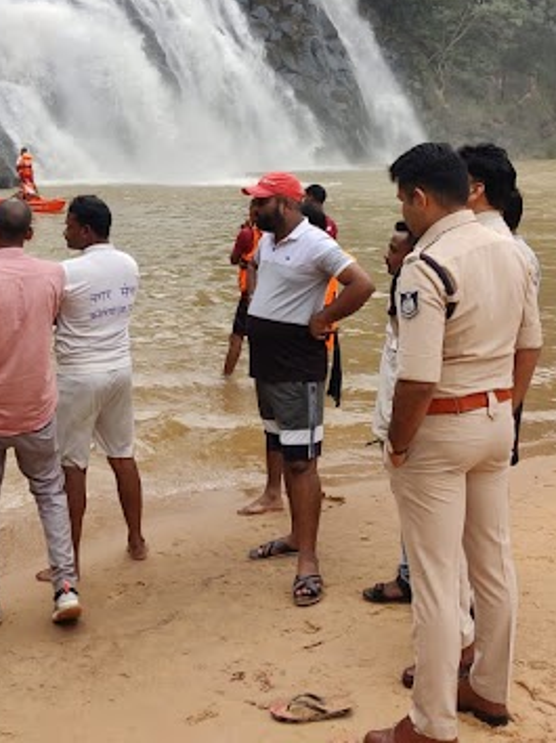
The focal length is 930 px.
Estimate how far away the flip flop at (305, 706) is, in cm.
299.0
